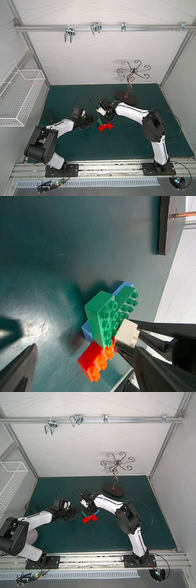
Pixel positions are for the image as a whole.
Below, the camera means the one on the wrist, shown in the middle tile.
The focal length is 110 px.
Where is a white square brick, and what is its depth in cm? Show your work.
Position in the image: (126, 333)
Opposite edges: (124, 343), (133, 322)
Span in pixels = √((133 - 124)² + (343 - 322)²) = 23 px
Physical span ≈ 3.0 cm
Depth = focal length · physical span / span in pixels = 110 · 3.0 / 23 = 14.3 cm
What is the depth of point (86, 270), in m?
0.135
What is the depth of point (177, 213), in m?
0.317
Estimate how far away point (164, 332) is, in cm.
13.8
